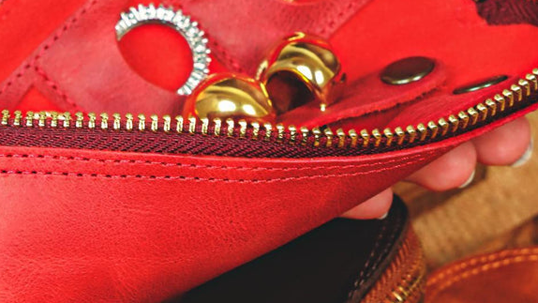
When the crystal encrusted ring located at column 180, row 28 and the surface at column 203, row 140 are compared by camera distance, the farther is the crystal encrusted ring located at column 180, row 28.
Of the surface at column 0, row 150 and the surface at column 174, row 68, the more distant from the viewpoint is the surface at column 174, row 68.
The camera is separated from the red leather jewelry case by 12.4in.
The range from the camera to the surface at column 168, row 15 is 12.5in.
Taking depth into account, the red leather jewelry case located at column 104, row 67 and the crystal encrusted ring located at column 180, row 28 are 0.7in apart.
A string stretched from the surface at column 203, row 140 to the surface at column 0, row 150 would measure 1.4in.
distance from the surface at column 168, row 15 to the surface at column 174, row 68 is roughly 0.4in
